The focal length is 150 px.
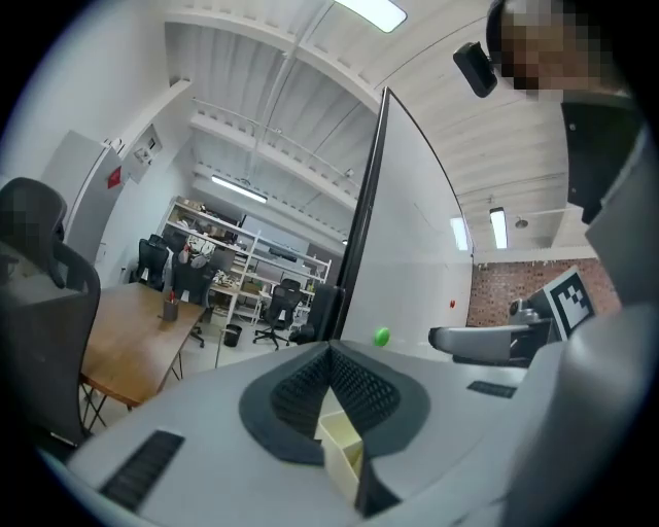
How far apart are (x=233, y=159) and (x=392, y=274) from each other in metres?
4.07

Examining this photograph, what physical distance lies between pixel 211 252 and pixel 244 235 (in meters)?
2.48

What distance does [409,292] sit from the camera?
0.32 m

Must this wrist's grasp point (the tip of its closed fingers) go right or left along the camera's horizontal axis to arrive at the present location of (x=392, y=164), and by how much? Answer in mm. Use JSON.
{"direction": "right", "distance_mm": 126}

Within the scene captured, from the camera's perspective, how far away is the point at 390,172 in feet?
0.94

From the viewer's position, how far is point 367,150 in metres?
2.04

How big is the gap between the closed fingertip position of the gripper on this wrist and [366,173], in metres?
0.27

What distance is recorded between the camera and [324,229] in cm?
508.4

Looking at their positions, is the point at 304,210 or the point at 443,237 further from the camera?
the point at 304,210

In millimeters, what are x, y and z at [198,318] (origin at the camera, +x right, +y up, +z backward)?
(-1007, -430, -918)

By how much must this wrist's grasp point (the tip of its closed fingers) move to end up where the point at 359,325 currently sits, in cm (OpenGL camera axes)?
(3.5, -4.4, -11.4)

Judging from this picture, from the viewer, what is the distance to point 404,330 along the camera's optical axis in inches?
12.14

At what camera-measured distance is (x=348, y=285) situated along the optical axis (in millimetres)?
209

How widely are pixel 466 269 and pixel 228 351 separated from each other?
3066 millimetres

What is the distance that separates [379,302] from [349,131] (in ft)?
7.96

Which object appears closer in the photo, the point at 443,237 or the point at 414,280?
the point at 414,280

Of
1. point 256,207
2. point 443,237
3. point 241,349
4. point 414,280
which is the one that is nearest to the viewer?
point 414,280

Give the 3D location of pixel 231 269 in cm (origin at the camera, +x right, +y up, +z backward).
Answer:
(-239.5, -18.0, -331.6)

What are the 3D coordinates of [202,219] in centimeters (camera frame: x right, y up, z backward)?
(-353.2, 114.6, -343.9)

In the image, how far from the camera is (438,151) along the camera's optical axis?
5.407 ft

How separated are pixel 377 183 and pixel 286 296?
297.9 centimetres

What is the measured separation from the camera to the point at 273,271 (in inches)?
207.69

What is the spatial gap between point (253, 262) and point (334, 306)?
5228 mm

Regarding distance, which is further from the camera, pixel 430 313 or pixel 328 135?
pixel 328 135

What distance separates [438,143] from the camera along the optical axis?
1531 mm

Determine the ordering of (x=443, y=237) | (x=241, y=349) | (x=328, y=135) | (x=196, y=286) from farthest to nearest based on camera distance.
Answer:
(x=241, y=349), (x=328, y=135), (x=196, y=286), (x=443, y=237)

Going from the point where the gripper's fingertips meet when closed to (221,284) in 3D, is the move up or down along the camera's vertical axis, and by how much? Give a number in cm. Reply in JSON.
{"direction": "down", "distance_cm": 38.8}
